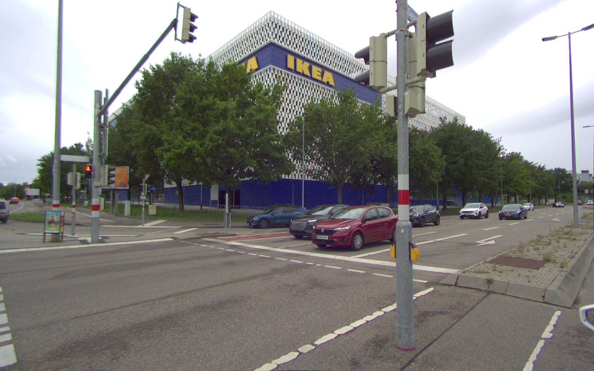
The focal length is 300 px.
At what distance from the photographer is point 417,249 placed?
9688mm

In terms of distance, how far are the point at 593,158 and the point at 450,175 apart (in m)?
19.9

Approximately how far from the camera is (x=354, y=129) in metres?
28.4

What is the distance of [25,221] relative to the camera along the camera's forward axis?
73.4ft

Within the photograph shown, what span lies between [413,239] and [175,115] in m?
25.6

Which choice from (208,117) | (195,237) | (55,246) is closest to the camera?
(55,246)

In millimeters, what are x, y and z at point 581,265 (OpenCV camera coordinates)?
(6289, 1664, 6798)

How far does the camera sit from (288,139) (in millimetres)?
29665

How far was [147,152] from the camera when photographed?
33.1 m

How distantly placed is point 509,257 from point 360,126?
2405 centimetres

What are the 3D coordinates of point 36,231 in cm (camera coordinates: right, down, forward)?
(-1385, 221, 1606)

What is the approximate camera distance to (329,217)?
430 inches

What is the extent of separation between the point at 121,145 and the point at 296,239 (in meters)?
40.8

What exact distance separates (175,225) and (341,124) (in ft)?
52.7

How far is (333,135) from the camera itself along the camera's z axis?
2809cm

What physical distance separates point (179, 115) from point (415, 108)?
2852 centimetres

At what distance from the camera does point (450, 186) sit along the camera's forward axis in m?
53.2

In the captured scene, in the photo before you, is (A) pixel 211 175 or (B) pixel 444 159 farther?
(B) pixel 444 159

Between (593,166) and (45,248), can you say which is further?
(593,166)

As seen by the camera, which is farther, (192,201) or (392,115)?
(192,201)

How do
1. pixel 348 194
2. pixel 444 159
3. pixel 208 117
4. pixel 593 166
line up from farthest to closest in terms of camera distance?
pixel 348 194 → pixel 444 159 → pixel 593 166 → pixel 208 117

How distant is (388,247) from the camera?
33.2ft

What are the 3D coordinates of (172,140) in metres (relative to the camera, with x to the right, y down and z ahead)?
(-11.79, -4.25, 28.33)
